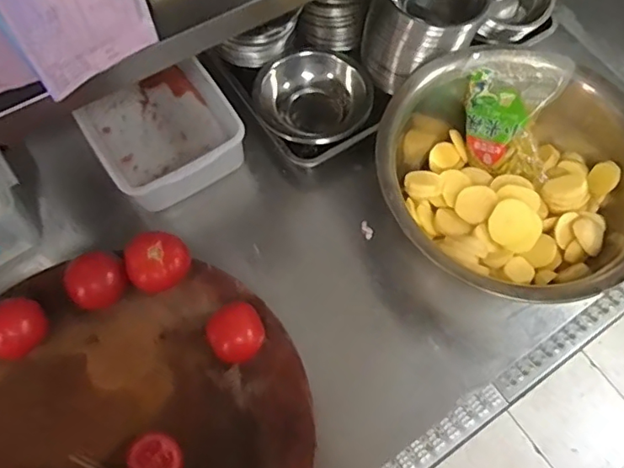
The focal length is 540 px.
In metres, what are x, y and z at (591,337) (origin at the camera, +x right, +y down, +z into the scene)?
(0.830, 0.306, 1.524)

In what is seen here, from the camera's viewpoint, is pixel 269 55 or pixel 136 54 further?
pixel 269 55

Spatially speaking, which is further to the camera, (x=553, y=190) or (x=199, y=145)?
(x=199, y=145)

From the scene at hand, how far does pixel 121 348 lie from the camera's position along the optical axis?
725 mm

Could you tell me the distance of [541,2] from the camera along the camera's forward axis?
0.918m

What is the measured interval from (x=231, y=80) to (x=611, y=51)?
727 millimetres

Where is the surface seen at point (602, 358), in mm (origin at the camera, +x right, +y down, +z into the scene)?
(849, 366, 1496)

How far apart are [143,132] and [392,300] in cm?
51.3

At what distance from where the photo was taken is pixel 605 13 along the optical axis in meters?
1.056

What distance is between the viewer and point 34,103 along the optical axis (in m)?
0.629

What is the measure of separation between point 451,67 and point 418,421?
0.524 metres

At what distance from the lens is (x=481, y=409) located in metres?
1.447

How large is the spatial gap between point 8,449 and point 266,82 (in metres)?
0.635

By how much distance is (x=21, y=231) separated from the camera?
0.873 metres

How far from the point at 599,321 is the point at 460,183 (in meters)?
1.019

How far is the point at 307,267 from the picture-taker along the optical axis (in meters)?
0.904

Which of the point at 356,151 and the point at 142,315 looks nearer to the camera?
the point at 142,315

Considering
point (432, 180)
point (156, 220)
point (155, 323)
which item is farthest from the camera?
point (156, 220)

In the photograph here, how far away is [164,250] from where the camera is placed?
69.8cm

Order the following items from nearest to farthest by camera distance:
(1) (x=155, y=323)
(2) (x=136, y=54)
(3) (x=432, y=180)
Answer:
(2) (x=136, y=54)
(1) (x=155, y=323)
(3) (x=432, y=180)

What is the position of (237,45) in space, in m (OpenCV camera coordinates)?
(-0.120, -0.310, 0.904)

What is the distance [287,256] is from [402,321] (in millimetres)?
223

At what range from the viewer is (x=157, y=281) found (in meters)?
0.710
